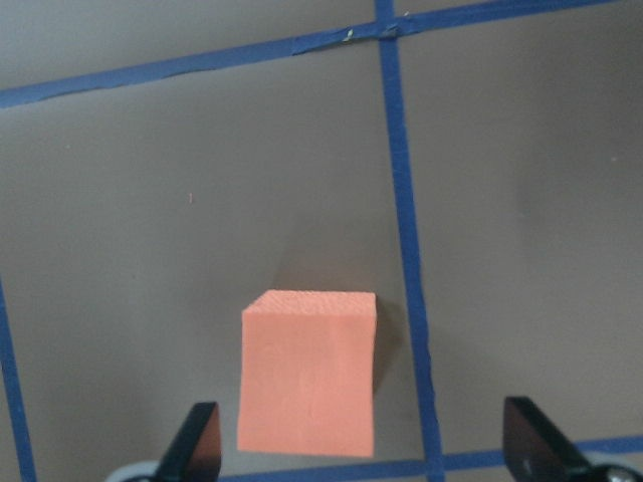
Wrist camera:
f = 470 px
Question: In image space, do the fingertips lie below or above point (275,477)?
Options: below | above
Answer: above

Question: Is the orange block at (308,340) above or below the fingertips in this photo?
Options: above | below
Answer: above

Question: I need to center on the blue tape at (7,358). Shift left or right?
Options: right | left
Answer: left

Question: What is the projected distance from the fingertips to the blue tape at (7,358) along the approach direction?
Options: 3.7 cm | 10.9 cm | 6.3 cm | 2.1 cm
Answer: 10.9 cm

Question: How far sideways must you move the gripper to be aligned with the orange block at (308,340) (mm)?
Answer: Left: 19 mm

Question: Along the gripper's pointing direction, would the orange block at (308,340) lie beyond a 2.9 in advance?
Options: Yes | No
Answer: No

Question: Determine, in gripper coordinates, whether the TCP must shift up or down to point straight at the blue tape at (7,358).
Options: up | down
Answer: down

